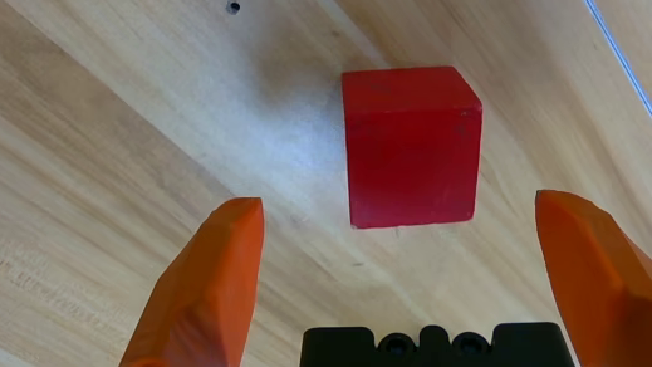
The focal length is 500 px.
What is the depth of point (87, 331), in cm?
22.5
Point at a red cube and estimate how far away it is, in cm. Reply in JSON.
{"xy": [411, 143], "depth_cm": 14.4}
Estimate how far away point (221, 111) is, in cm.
17.8
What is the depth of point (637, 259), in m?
0.10
